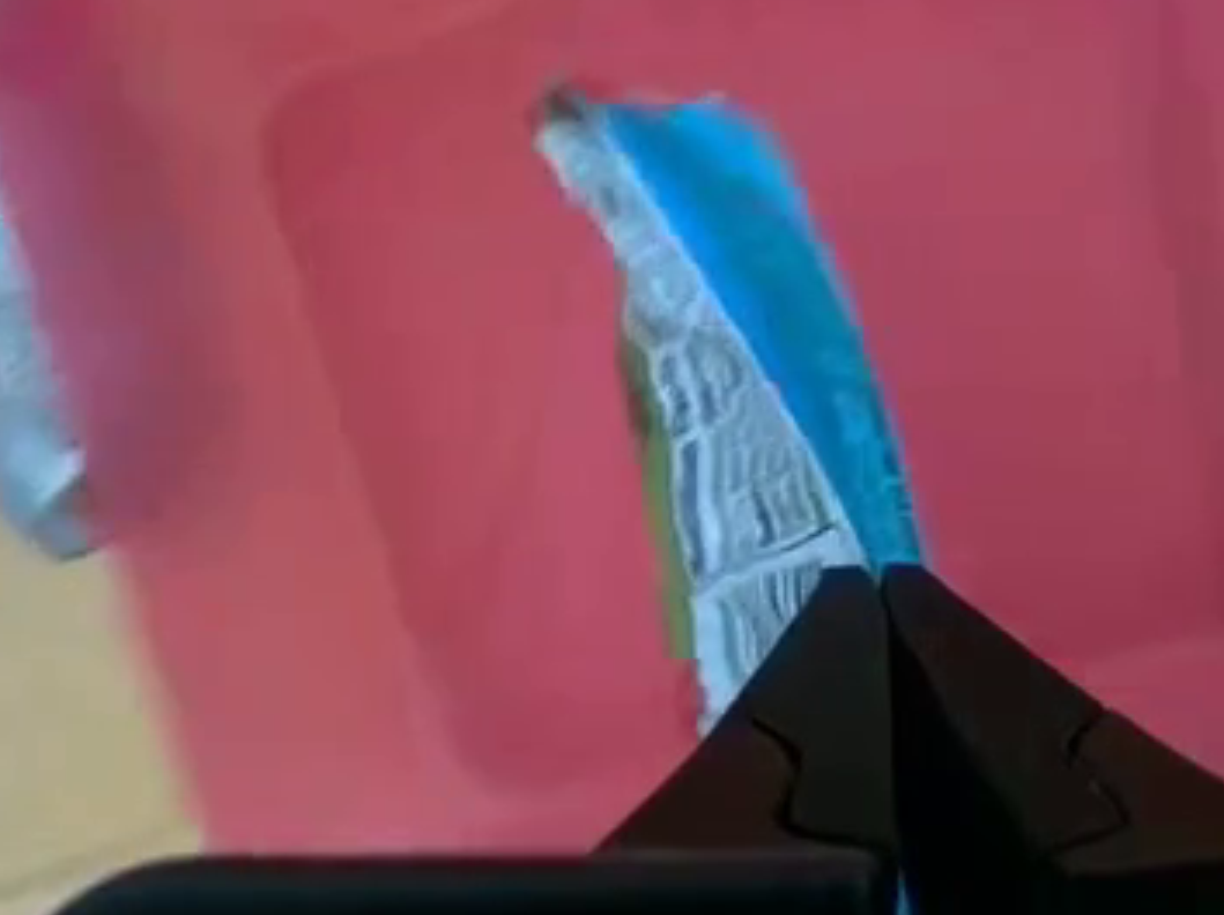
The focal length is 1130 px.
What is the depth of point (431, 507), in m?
0.249
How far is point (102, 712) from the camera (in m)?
0.263
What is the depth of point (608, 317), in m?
0.242
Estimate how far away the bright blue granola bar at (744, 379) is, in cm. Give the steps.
Physical span ~ 2.7 cm
Endpoints: (646, 408), (863, 346)
Apparent span = sqrt((863 - 646)**2 + (408 - 346)**2) = 226 px
Depth = focal length * physical span / apparent span = 1130 * 2.7 / 226 = 13.5 cm
